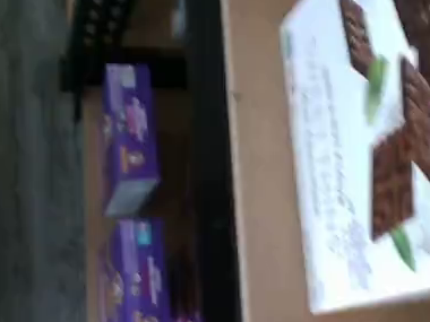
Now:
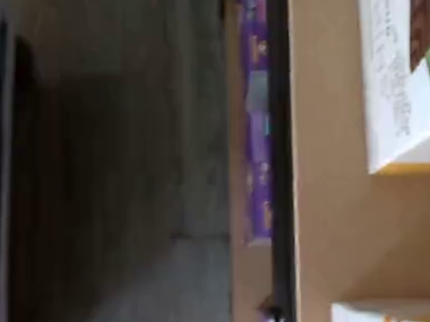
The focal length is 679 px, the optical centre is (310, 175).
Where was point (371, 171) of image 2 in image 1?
[314, 310]
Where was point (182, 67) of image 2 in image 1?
[32, 170]
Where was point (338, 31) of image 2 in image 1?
[279, 187]
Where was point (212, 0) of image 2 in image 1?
[66, 103]
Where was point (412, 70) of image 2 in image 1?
[374, 240]
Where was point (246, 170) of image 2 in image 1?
[111, 278]
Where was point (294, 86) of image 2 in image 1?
[244, 238]
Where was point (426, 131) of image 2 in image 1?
[391, 294]
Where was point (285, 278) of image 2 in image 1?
out of view
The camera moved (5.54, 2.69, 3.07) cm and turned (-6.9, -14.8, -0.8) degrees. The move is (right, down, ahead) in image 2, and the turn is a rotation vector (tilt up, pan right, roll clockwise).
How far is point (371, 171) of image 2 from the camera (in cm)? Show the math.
Same point in image 1: (314, 310)
Lens distortion: small
Without the rotation = (314, 310) rotated by (6.9, 14.8, 0.8) degrees = (491, 231)
Shift in x = 491 - 371 = 120 px
Pixels from centre = 491 - 310 = 181 px
Depth = (focal length * move right - pixels from centre * move ahead) / shift = (679 * 5.54 - 181 * 3.07) / 120 = (3761.66 - 555.67) / 120 = 3205.99 / 120 = 26.7 cm
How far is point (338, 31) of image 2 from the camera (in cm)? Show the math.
Same point in image 1: (279, 187)
Lens distortion: small
Without the rotation = (279, 187) rotated by (6.9, 14.8, 0.8) degrees = (458, 105)
Shift in x = 458 - 338 = 120 px
Pixels from centre = 458 - 310 = 148 px
Depth = (focal length * move right - pixels from centre * move ahead) / shift = (679 * 5.54 - 148 * 3.07) / 120 = (3761.66 - 454.36) / 120 = 3307.3 / 120 = 27.6 cm
